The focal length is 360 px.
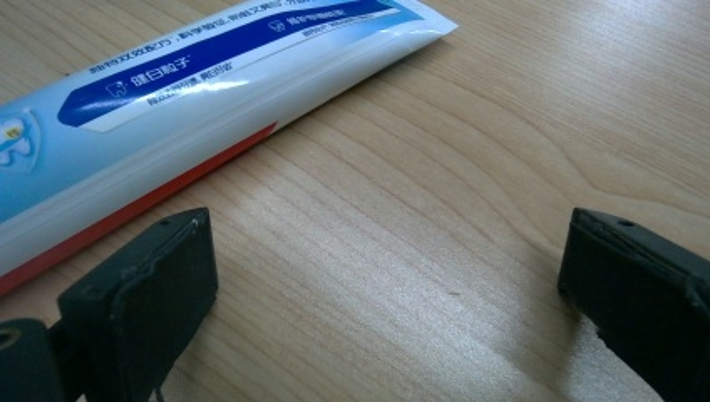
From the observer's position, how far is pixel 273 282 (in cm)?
10.0

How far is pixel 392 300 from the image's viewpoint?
0.097 metres

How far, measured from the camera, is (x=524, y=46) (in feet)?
0.454

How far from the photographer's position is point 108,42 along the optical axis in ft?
0.466

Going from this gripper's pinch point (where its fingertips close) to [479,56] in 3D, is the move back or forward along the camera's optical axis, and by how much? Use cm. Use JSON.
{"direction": "forward", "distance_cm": 2.4}

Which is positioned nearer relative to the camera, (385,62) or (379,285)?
(379,285)

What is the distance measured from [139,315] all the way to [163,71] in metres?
0.065

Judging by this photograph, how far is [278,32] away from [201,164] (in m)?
0.045

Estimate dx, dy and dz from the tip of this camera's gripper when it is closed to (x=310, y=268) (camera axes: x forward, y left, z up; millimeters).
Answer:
(-11, 21, -10)

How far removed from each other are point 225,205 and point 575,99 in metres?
0.123

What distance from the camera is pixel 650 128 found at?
121 millimetres

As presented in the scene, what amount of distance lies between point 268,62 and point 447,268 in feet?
0.253

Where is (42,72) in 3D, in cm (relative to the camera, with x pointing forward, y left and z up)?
(13.5, 11.6, 4.8)

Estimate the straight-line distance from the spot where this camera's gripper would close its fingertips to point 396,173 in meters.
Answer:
0.018

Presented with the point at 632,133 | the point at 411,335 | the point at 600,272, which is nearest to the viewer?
the point at 600,272

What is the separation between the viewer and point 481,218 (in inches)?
4.22

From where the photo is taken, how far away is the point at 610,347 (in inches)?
2.83

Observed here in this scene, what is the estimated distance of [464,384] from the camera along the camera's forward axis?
8.8 cm

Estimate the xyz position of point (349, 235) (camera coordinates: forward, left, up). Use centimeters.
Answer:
(10.5, 0.1, -1.0)

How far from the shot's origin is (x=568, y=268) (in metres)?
0.083

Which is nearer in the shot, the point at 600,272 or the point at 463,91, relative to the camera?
the point at 600,272

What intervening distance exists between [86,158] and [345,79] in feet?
0.245

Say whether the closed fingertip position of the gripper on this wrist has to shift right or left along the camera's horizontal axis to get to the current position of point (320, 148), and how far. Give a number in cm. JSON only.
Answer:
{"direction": "left", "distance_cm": 2.0}

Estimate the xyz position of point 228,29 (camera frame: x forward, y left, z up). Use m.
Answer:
(0.106, 0.036, 0.050)

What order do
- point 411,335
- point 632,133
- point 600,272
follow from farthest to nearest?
point 632,133 → point 411,335 → point 600,272

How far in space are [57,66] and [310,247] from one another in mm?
123

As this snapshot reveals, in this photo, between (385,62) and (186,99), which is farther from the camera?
(385,62)
